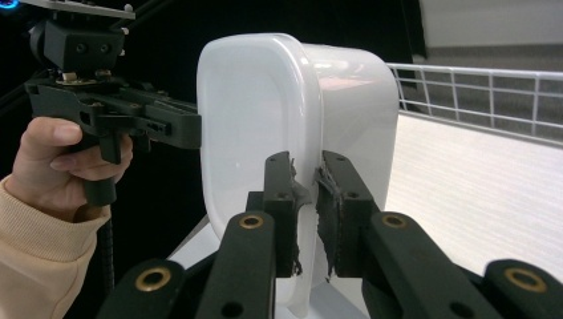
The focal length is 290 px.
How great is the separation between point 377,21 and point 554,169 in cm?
106.8

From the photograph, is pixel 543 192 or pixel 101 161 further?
pixel 543 192

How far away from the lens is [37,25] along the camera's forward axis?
201mm

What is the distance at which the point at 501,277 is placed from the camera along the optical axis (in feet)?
0.17

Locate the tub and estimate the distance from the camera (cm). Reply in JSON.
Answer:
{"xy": [266, 113], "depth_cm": 14.8}

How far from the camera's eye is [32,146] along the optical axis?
207 mm

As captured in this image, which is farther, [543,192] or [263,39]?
[543,192]

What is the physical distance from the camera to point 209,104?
0.20 meters

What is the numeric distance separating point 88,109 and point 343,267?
0.608 feet

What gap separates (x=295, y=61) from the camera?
0.369ft

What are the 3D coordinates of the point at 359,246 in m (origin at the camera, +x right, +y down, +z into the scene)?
(0.021, 0.023, 0.076)

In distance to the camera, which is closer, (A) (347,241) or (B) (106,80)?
(A) (347,241)

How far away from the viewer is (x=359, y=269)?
0.256 feet

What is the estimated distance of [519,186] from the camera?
372mm

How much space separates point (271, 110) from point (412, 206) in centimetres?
34.9

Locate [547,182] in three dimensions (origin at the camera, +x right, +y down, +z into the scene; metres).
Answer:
(0.337, 0.030, 0.363)

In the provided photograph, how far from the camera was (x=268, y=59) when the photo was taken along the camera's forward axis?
0.13 m

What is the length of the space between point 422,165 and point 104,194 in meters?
0.43
